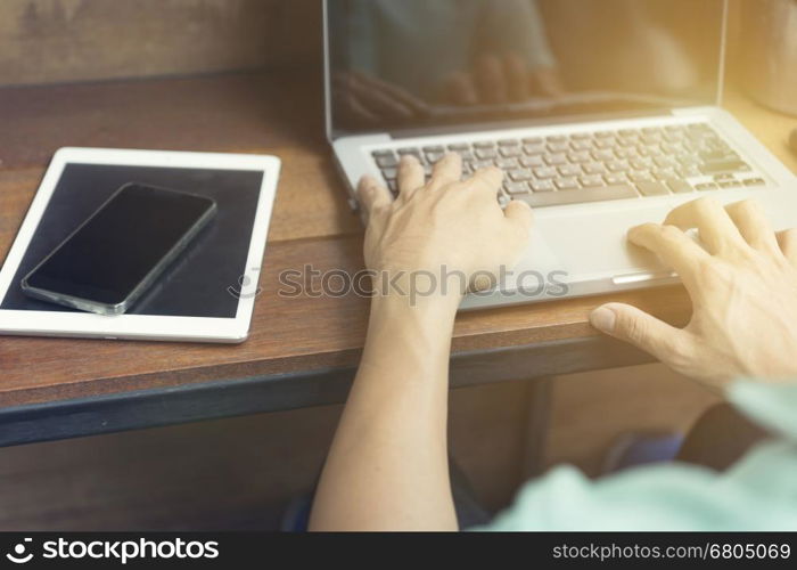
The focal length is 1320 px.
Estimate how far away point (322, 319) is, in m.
0.85
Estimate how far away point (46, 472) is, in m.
1.22
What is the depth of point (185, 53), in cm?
112.5
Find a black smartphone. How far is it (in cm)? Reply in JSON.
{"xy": [120, 249], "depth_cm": 86.7}
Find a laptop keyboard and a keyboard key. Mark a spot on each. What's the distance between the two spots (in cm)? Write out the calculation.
Laptop keyboard: at (594, 164), depth ~ 96.3 cm
Keyboard key: at (580, 196), depth ~ 92.5 cm
Offset in the image plane ~ 3.0 cm
Depth offset = 96.3 - 92.5 = 3.8 cm
Straight-line distance = sqrt(offset in the image plane**2 + depth offset**2) = sqrt(3.0**2 + 3.8**2) = 4.8 cm
